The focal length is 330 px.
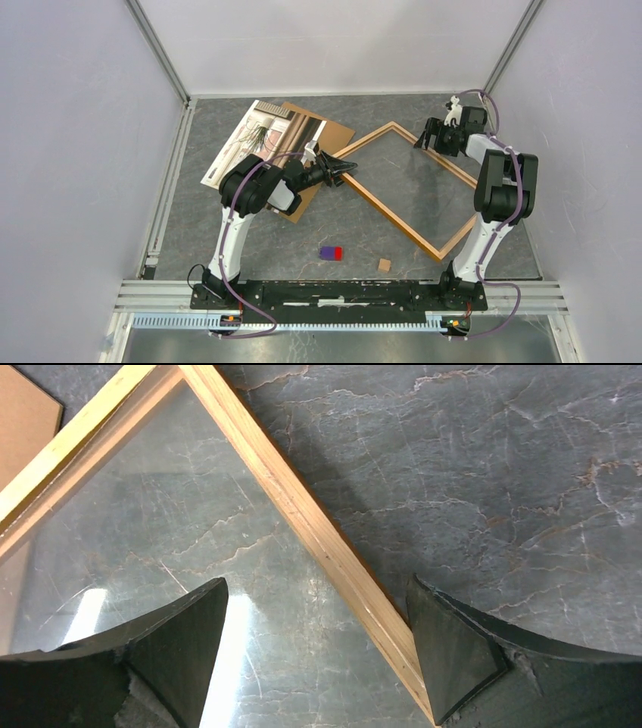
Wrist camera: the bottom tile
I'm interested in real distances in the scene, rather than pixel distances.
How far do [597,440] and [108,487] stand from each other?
290 mm

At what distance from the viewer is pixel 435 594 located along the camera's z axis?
4.55 inches

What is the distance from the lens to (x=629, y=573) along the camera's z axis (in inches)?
5.12

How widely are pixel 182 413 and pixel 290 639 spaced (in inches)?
6.15

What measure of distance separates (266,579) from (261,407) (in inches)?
3.91

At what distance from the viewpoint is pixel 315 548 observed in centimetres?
17.0

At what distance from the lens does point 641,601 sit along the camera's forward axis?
13.0 centimetres

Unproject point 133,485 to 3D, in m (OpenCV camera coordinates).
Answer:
(-0.132, -0.044, 0.231)

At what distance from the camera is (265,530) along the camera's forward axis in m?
0.194

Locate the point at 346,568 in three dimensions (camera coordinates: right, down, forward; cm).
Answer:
(1.4, 1.0, 16.5)

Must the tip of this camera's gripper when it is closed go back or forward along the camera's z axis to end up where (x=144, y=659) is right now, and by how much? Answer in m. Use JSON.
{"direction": "back", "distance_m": 0.071}

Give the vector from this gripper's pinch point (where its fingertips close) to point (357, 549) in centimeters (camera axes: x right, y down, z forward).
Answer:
(2.1, -1.6, 2.3)

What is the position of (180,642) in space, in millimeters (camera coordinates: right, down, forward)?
(-42, 29, 99)

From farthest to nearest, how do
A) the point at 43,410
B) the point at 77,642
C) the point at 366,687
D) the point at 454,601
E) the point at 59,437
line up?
the point at 43,410 → the point at 59,437 → the point at 366,687 → the point at 454,601 → the point at 77,642

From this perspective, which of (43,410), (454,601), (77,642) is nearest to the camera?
(77,642)

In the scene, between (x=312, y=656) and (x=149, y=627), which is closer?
(x=149, y=627)

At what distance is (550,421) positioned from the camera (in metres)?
0.132

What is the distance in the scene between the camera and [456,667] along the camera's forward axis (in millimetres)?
95

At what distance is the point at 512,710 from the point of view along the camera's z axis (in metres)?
0.069

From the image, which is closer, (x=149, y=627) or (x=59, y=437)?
(x=149, y=627)

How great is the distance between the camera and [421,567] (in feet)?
0.529

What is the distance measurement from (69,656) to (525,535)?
0.528 ft

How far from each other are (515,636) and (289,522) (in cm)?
11.8

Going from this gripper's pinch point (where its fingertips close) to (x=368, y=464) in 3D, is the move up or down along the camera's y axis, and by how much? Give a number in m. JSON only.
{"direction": "up", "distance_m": 0.058}

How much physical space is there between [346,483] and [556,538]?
0.317ft

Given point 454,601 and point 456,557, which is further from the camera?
point 456,557

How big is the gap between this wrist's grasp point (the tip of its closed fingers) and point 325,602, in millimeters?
39
